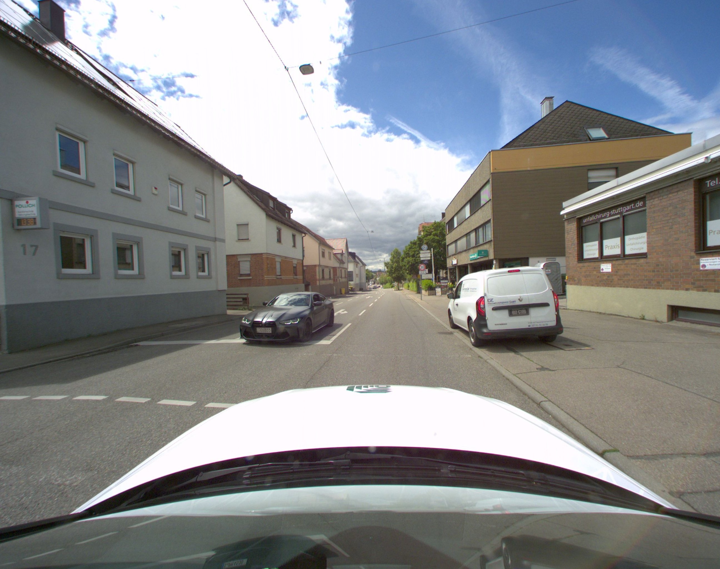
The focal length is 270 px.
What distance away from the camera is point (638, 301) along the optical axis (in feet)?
27.4

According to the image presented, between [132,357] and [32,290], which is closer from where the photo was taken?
[132,357]

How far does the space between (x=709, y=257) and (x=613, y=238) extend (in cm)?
321

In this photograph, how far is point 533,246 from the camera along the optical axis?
1968 centimetres

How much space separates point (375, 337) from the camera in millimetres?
8224

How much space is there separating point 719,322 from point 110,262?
58.9 feet

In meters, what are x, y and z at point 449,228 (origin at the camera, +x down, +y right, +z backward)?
(-7.19, 11.27, -36.05)

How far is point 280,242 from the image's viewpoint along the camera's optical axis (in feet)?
80.7

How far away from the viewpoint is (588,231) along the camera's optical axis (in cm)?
1107

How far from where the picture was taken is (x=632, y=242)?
28.5 ft

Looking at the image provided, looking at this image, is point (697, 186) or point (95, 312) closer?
point (697, 186)

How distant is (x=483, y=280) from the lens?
6.10 m

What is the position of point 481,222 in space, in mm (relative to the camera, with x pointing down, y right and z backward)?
(-4994, 9719, -22474)

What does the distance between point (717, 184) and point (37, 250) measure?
1773 cm

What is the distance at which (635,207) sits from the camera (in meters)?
8.41

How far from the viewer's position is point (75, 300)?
862 cm

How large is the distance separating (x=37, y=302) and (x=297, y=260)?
21.4 m

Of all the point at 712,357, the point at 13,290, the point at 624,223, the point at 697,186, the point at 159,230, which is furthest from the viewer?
the point at 159,230

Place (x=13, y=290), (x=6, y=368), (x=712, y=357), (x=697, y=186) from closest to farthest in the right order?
(x=712, y=357) < (x=6, y=368) < (x=697, y=186) < (x=13, y=290)

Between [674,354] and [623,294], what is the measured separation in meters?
5.36

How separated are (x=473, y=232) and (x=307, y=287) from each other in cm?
1938

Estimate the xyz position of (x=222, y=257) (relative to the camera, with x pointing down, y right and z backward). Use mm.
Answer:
(-1456, -8427, -15961)

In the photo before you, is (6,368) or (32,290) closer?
(6,368)
